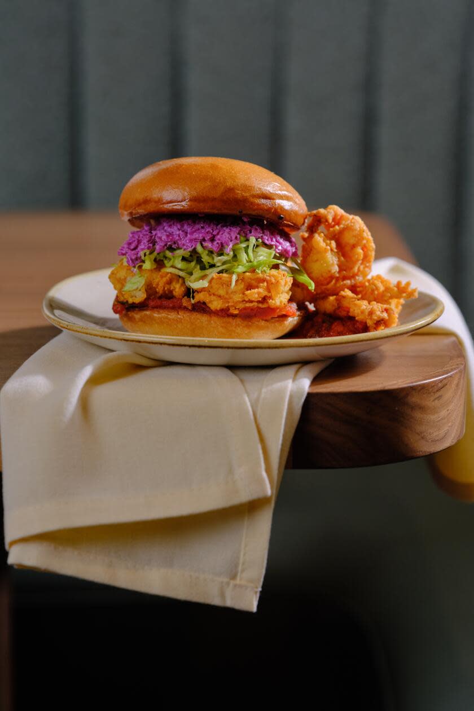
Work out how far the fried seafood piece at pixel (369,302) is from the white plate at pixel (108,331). 175 mm
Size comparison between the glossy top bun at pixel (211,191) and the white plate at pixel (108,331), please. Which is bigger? the white plate
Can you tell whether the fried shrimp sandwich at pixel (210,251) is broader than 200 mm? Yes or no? no
